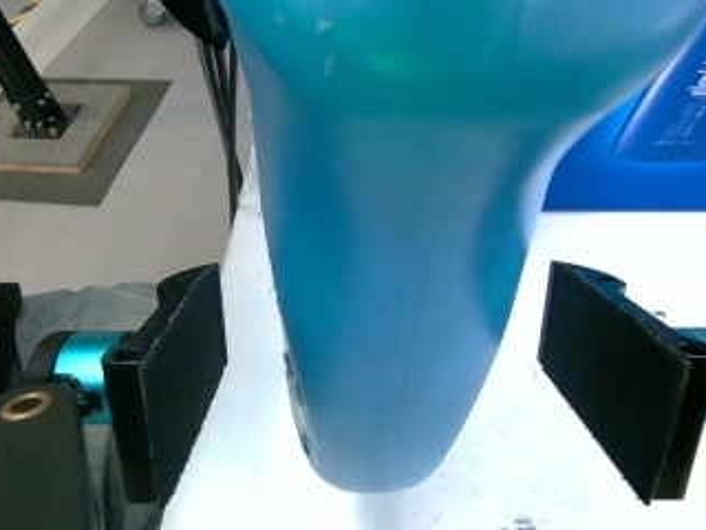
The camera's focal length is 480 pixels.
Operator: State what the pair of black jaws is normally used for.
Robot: Gripping and holding objects.
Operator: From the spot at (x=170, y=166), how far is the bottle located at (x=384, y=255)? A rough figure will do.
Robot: 1422 millimetres
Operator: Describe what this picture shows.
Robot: A translucent blue-green bottle stands on a white surface between two black gripper jaws, with a darker blue container behind it and a grey floor to the left.
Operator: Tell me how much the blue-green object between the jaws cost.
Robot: Can't tell from the photo.
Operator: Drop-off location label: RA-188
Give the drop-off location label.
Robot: The drop-off location label is RA-188.
